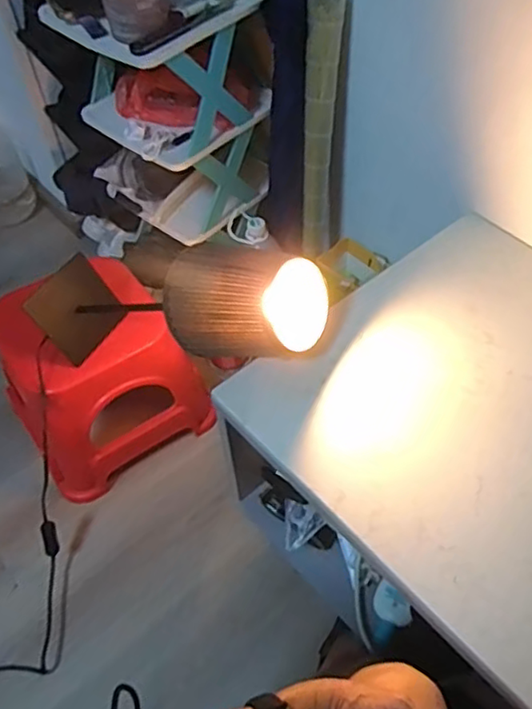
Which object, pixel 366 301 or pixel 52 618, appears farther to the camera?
pixel 52 618

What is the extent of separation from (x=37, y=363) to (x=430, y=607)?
65.5 centimetres

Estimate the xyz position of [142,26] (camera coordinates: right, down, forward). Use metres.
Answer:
(-0.160, -0.437, 0.840)

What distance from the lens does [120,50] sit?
0.862 metres

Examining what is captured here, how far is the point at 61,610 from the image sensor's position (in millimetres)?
977

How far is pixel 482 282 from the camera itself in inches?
31.44

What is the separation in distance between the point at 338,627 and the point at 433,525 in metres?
0.403

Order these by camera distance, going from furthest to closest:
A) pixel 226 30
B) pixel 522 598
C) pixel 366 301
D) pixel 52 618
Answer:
pixel 52 618, pixel 226 30, pixel 366 301, pixel 522 598

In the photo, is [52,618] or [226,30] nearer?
[226,30]

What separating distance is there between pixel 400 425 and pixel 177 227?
588mm

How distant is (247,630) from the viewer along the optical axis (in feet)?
3.131

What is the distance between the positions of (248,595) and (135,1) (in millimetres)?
868

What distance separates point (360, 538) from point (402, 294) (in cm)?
33.2

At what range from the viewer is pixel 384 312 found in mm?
773

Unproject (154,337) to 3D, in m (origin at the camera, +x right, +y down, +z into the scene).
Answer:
(-0.169, -0.026, 0.991)

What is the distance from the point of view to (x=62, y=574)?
100.7cm

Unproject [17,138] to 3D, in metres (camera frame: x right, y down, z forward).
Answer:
(-0.547, -0.484, 1.440)

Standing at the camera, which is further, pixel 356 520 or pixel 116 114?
pixel 116 114

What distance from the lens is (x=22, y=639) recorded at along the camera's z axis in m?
0.949

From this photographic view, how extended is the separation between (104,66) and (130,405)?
1.910 feet

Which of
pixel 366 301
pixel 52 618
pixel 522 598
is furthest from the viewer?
pixel 52 618

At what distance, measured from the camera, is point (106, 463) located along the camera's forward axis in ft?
3.493

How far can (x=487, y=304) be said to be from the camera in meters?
0.778
